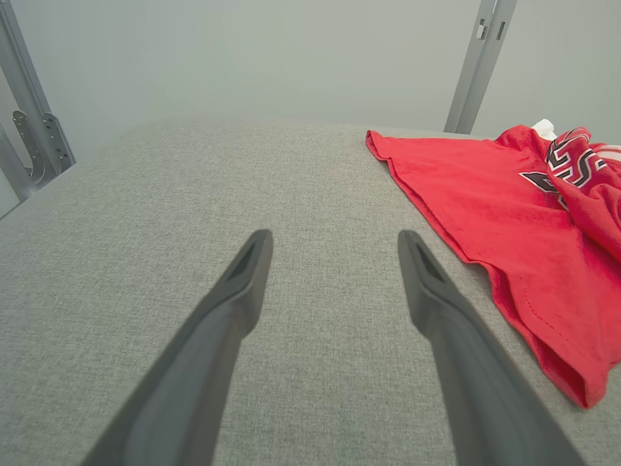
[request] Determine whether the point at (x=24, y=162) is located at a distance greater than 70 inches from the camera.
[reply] no
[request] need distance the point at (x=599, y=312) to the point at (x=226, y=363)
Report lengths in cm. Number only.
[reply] 23.9
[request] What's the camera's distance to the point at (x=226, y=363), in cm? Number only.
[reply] 7.4
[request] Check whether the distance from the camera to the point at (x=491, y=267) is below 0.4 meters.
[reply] yes
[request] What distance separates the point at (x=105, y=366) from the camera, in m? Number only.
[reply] 0.174
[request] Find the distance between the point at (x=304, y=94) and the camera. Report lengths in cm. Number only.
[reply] 71.4
